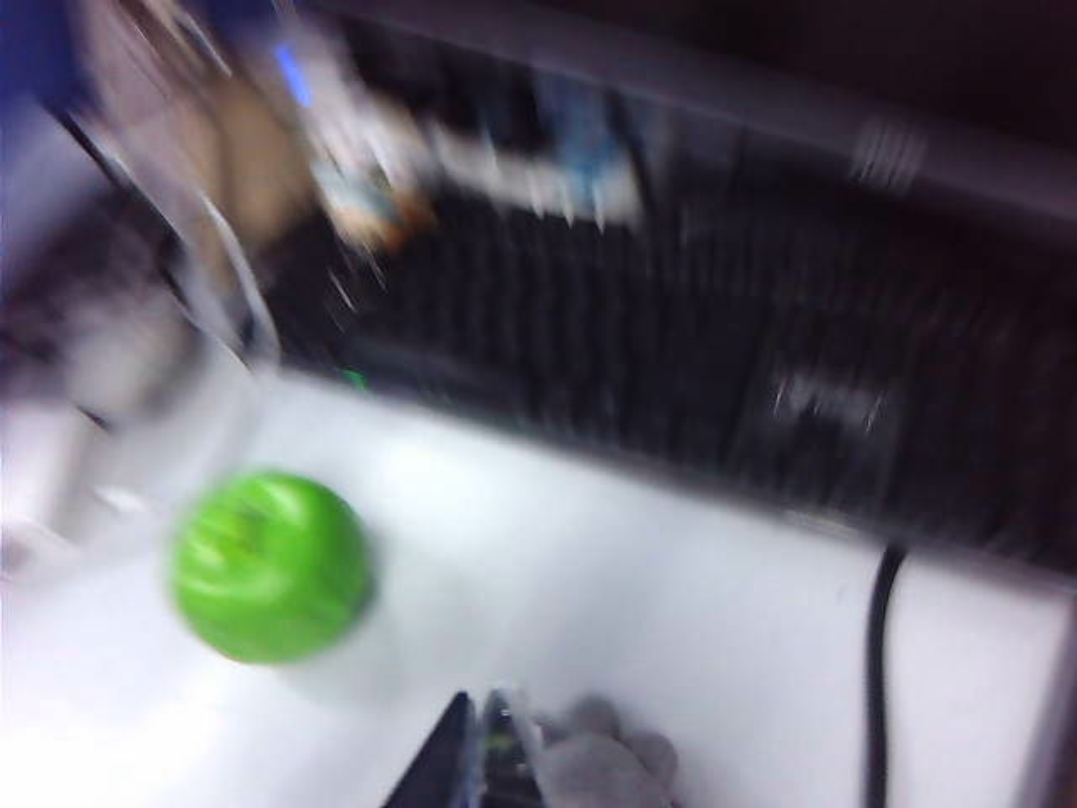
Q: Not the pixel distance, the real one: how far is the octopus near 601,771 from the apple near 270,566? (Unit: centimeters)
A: 15.0 cm
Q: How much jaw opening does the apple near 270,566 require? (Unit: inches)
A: 3.2 in
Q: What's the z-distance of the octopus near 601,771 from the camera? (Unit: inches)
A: 10.9 in
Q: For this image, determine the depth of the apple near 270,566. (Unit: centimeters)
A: 30.8 cm
